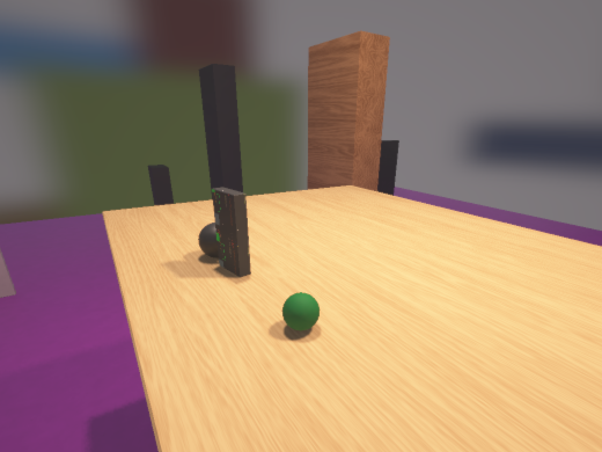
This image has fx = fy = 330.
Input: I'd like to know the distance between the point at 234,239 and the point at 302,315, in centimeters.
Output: 17.7 cm
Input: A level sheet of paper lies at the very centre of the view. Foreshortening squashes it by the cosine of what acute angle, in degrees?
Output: 73°
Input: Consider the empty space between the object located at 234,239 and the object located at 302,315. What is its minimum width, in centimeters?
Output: 13.1 cm
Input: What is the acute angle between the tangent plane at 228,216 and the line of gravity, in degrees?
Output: 0°
